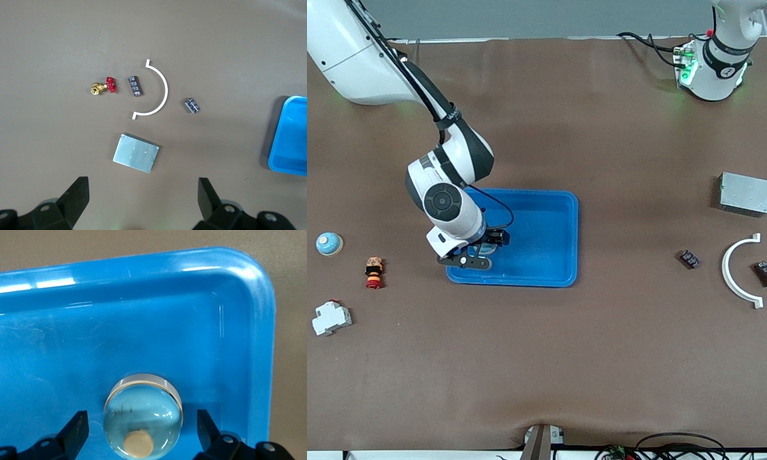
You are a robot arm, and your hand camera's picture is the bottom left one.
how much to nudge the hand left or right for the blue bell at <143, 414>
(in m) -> right: 0.003
